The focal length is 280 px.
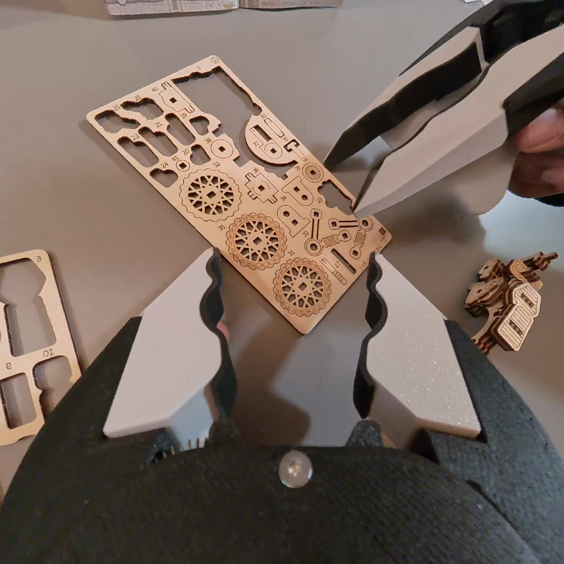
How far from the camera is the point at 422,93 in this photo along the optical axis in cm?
15.1

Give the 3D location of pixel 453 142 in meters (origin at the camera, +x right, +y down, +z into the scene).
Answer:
(0.068, -0.055, 0.104)

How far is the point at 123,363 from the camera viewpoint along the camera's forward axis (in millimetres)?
78

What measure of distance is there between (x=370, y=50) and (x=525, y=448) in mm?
280

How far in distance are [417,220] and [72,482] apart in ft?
0.681

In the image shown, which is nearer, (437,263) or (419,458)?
(419,458)

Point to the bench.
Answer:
(58, 66)

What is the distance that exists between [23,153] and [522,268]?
28.1 cm

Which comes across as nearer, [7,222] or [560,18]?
[560,18]

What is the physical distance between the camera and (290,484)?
0.161 feet

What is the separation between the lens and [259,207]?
16.5cm

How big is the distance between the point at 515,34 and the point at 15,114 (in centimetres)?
25.1

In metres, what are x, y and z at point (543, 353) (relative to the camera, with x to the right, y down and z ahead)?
(0.187, 0.050, 0.185)

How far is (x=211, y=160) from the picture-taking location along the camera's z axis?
16.5 centimetres

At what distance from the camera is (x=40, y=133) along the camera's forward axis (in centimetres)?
15.0

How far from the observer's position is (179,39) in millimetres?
183

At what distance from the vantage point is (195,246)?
0.499ft

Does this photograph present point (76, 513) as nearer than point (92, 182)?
Yes
